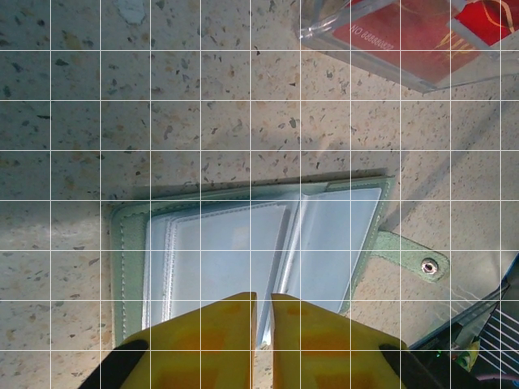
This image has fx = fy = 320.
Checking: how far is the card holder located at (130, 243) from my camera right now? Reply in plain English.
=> The depth is 10.8 cm.
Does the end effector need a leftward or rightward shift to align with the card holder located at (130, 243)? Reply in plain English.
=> Should be left.
